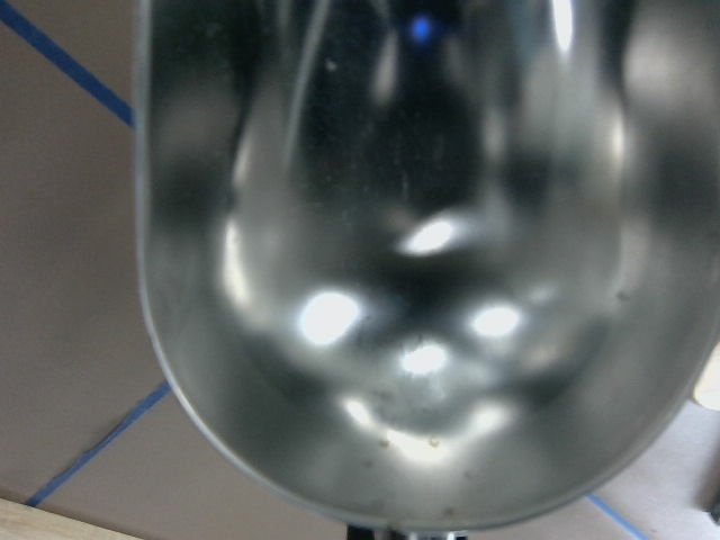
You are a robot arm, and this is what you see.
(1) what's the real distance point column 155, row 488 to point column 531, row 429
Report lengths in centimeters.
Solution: Around 41.7 centimeters, point to point.
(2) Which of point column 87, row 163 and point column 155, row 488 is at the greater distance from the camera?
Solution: Point column 155, row 488 is the farther one.
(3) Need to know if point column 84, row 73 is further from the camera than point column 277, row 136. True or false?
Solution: True.
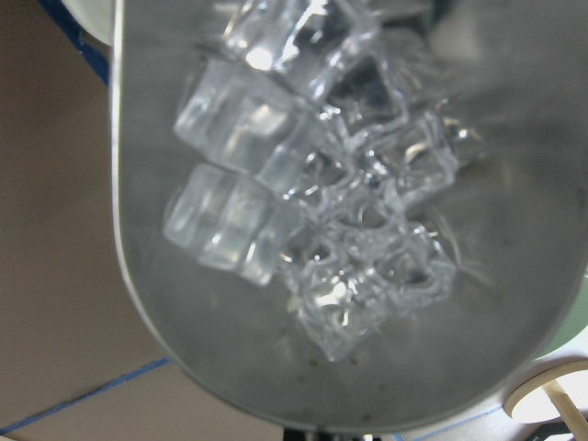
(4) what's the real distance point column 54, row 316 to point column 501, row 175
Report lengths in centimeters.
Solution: Around 34.2 centimeters, point to point.
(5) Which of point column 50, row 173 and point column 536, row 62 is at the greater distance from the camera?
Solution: Point column 50, row 173 is the farther one.
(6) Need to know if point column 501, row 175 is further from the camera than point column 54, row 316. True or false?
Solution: False.
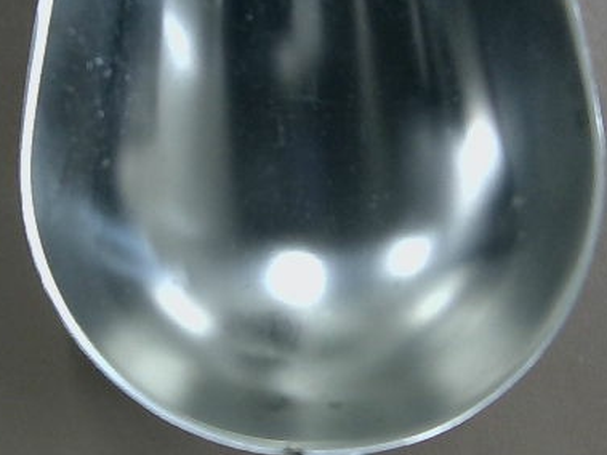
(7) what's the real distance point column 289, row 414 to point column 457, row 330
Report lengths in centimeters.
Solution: Around 4.0 centimeters, point to point.
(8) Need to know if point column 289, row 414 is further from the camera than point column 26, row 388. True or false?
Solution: False.
